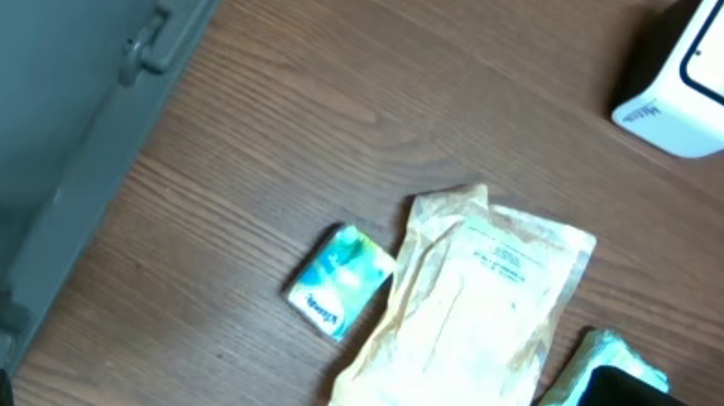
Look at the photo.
The small teal packet at pixel (x=348, y=270) is roughly 5.0 cm across.
The length of the small teal packet at pixel (x=348, y=270) is about 7.3 cm.
The vector from the beige pouch at pixel (x=434, y=390) to the small teal packet at pixel (x=348, y=270) has a length of 10.8 cm.
